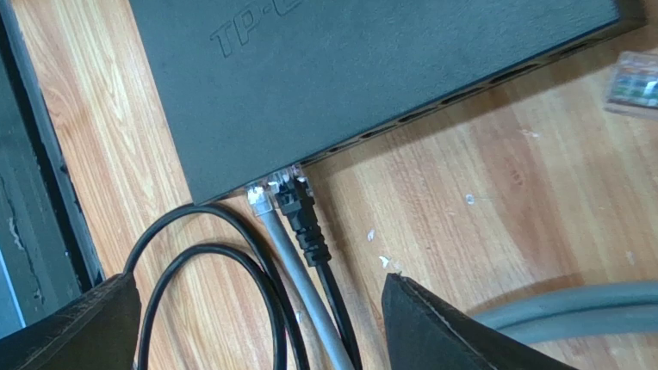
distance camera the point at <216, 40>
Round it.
8 inches

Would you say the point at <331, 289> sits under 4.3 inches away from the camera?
No

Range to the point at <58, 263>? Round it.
15 inches

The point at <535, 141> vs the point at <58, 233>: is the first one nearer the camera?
Yes

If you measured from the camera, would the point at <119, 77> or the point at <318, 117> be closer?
The point at <318, 117>

